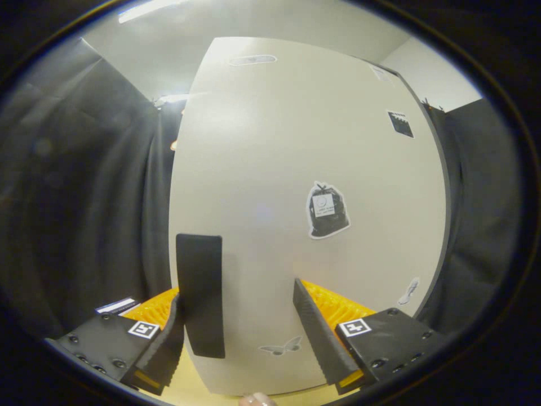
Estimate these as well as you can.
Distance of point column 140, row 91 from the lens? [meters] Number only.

0.632

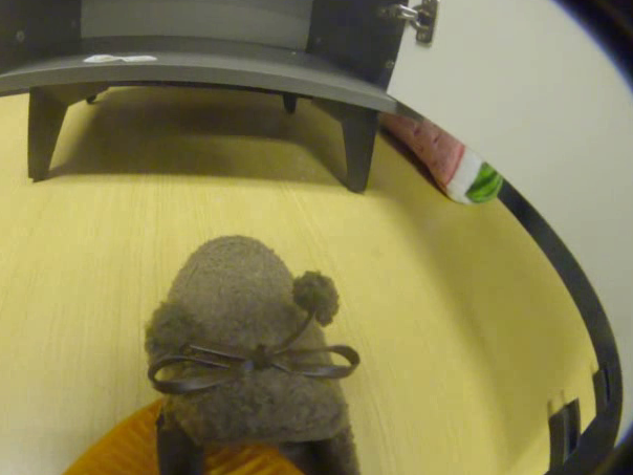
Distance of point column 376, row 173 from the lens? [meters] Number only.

0.442

